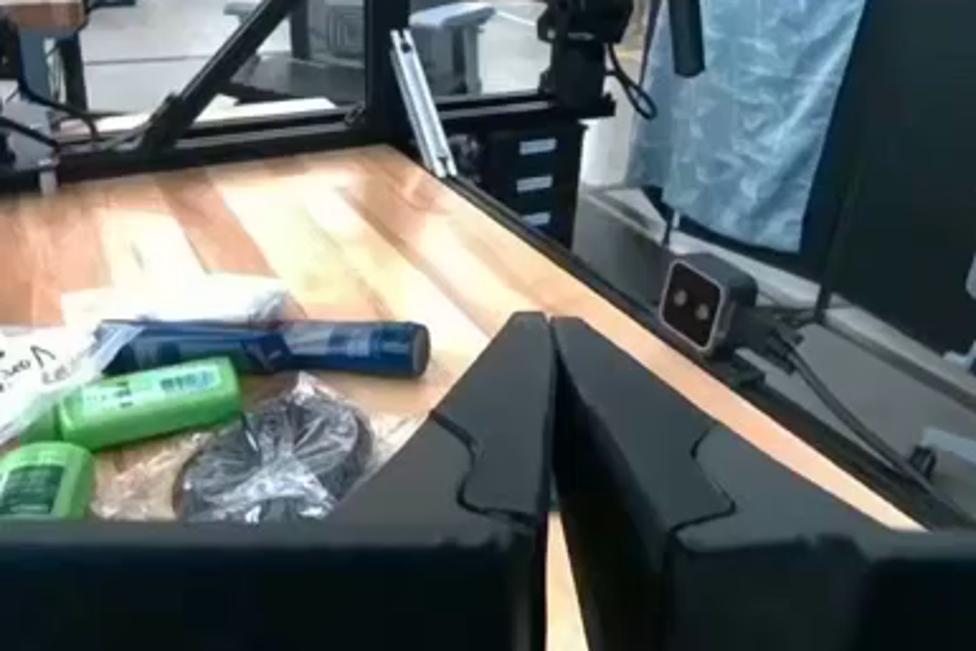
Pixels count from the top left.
**Question:** How wide should I open the fingers to get around the green bottle at pixel (171, 398)?
(A) 69 millimeters
(B) 32 millimeters
(C) 318 millimeters
(D) 148 millimeters
**Answer:** (B) 32 millimeters

**Question:** Tell me the distance from the camera to the green bottle at pixel (171, 398).
(A) 819 millimeters
(B) 388 millimeters
**Answer:** (B) 388 millimeters

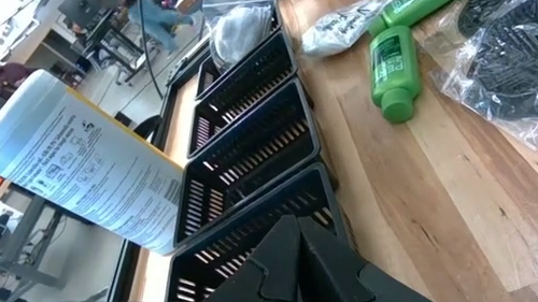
**Question:** Tell me the distance from the camera to the green bottle at pixel (397, 85).
(A) 189 millimeters
(B) 269 millimeters
(C) 382 millimeters
(D) 544 millimeters
**Answer:** (B) 269 millimeters

